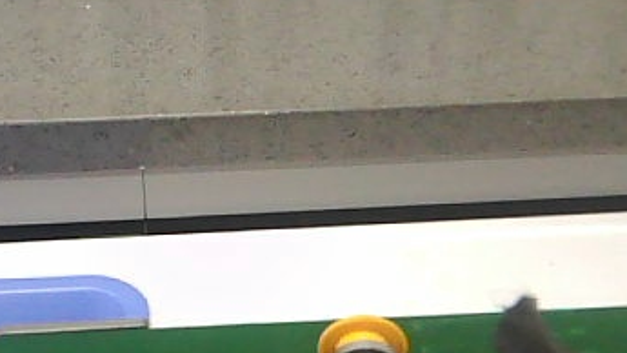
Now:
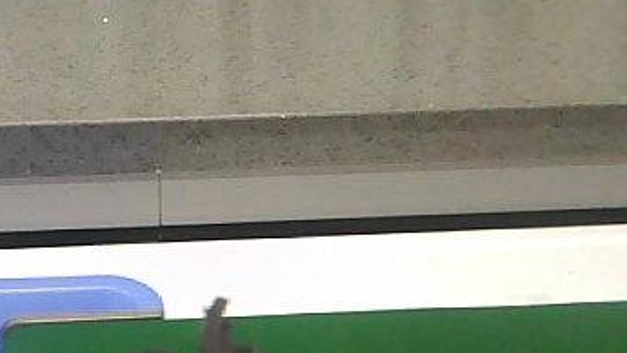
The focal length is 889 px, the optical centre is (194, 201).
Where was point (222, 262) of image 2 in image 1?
[207, 257]
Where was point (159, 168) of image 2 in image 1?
[143, 164]
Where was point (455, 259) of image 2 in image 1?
[438, 251]
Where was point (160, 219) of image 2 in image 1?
[145, 213]
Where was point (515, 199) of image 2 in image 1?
[498, 190]
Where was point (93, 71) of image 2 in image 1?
[76, 64]
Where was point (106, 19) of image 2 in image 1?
[88, 4]
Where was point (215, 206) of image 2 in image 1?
[200, 200]
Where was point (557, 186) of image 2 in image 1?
[539, 178]
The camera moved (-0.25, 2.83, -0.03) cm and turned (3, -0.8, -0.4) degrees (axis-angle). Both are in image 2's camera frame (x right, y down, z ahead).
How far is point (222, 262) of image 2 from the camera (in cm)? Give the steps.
In image 1: (207, 257)
Lens distortion: small
Without the rotation = (207, 257) rotated by (-3, 0.8, 0.4) degrees = (219, 304)
Parallax in y = 304 − 262 = 42 px
Pixels from centre = 304 − 201 = 103 px
Depth = (focal length × move down − pixels from centre × move ahead) ÷ parallax = (889 × 2.83 − 103 × (-0.03)) ÷ 42 = (2515.87 − (-3.09)) ÷ 42 = 2518.96 ÷ 42 = 60.0 cm
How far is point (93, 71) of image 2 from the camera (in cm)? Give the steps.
In image 1: (76, 64)
Lens distortion: small
Without the rotation = (76, 64) rotated by (-3, 0.8, 0.4) degrees = (90, 111)
Parallax in y = 111 − 71 = 40 px
Pixels from centre = 111 − 201 = -90 px
Depth = (focal length × move down − pixels from centre × move ahead) ÷ parallax = (889 × 2.83 − (-90) × (-0.03)) ÷ 40 = (2515.87 − 2.7) ÷ 40 = 2513.17 ÷ 40 = 62.8 cm
